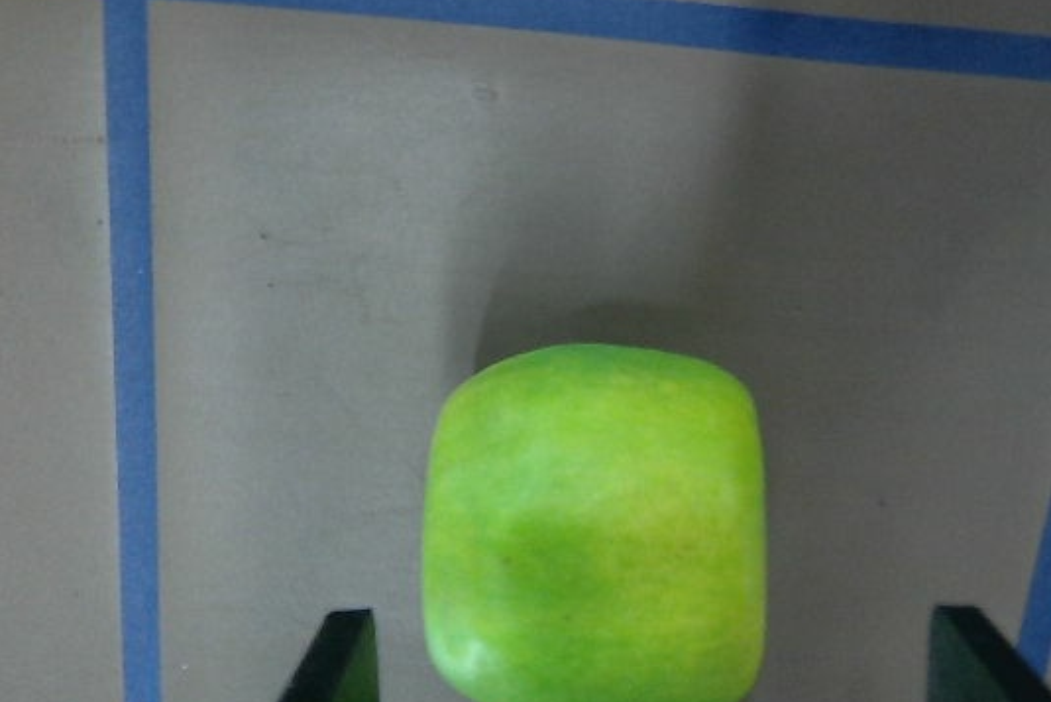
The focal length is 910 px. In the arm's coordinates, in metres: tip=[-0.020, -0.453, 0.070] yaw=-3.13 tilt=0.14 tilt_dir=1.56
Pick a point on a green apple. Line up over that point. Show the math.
Green apple: pixel (592, 569)
Where the gripper would land: (656, 619)
Gap right in the image ~ -0.012 m
Gap up in the image ~ 0.009 m
Image right, in the arm's axes = (cos(yaw), sin(yaw)) = (cos(-3.13), sin(-3.13)) = (-1.000, -0.012)
Image up, in the arm's axes = (-sin(yaw), cos(yaw)) = (0.012, -1.000)
Move = gap right * image right + gap up * image up = -0.012 * (-1.000, -0.012) + 0.009 * (0.012, -1.000) = (0.012, -0.009) m
Target = tip + move = (-0.020, -0.453) + (0.012, -0.009) = (-0.008, -0.462) m
Distance to move = sqrt(0.012**2 + (-0.009)**2) = 0.015 m
Lined up before the move (within 0.02 m)? 0.015 < 0.02, so yes
